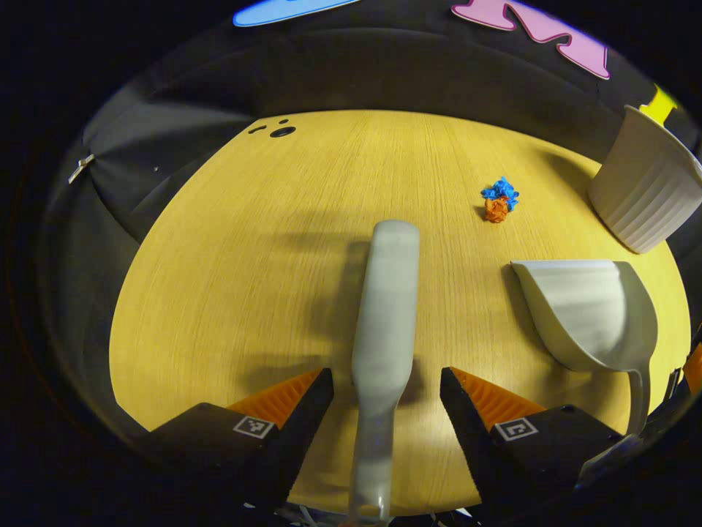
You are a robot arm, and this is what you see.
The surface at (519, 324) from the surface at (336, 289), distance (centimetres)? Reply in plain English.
Best guess: 18.3 cm.
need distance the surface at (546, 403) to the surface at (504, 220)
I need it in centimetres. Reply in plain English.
Close to 25.0 cm.
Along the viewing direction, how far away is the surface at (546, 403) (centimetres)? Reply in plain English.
I'd estimate 12.2 cm.
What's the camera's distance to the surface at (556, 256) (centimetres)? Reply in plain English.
Estimated at 20.8 cm.
